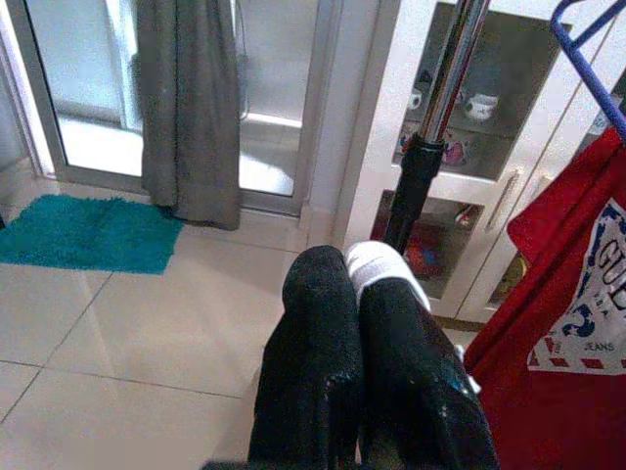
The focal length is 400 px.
- camera distance the spot at (366, 191) minus the spot at (530, 286): 35.4 cm
- camera distance the spot at (392, 152) minus the spot at (455, 58): 53.4 cm
- camera distance the spot at (175, 226) minus the spot at (403, 290): 120.6 cm
- depth of the spot at (157, 155): 108.5 cm
- measured distance the spot at (455, 58) to the spot at (403, 290): 28.5 cm
- the spot at (157, 155) to the spot at (530, 286) dist: 95.2 cm
